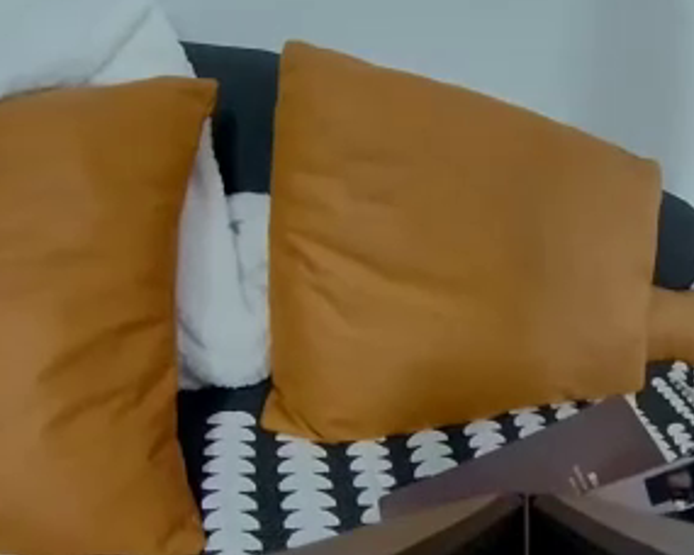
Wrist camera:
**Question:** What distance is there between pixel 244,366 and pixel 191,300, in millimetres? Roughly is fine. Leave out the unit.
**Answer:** 82

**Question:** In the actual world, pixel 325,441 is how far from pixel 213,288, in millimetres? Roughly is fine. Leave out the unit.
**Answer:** 186

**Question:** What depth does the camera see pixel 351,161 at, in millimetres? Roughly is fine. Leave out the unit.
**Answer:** 353

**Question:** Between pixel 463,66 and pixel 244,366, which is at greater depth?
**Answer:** pixel 463,66

